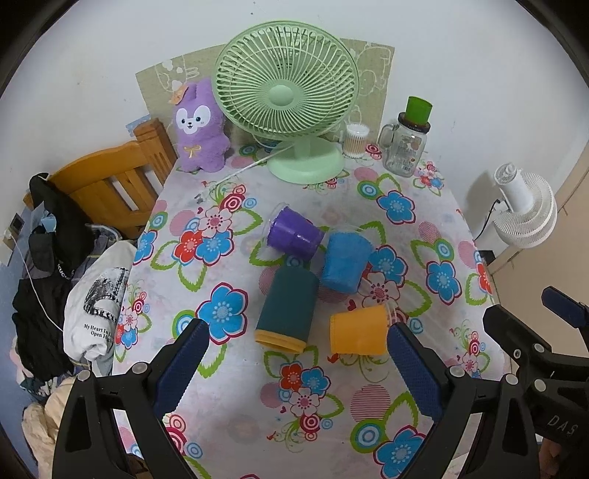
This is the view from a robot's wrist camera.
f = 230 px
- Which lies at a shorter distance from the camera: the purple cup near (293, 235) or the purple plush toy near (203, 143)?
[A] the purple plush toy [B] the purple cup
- [B] the purple cup
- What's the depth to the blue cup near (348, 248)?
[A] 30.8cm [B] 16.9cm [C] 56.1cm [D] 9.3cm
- [A] 30.8cm
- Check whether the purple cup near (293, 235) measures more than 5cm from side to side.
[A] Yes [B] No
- [A] Yes
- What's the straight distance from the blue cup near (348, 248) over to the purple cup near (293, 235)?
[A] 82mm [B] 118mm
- [A] 82mm
